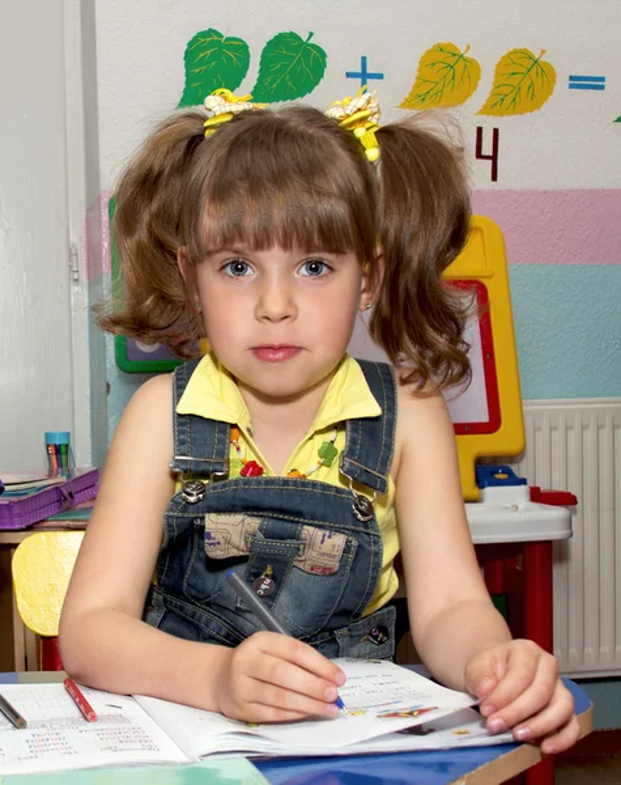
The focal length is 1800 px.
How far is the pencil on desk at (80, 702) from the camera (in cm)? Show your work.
Edges: (66, 678), (94, 722)
True size across the line of sight ≈ 3.1 cm
Apparent size = √((94 - 66)² + (722 - 678)²) = 52 px
Depth = focal length · true size / apparent size = 1800 · 3.1 / 52 = 107.3 cm
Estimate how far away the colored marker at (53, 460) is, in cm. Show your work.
Edges: (52, 443), (55, 477)
True size across the line of sight ≈ 3.5 cm
Apparent size = √((55 - 52)² + (477 - 443)²) = 34 px
Depth = focal length · true size / apparent size = 1800 · 3.5 / 34 = 185.3 cm
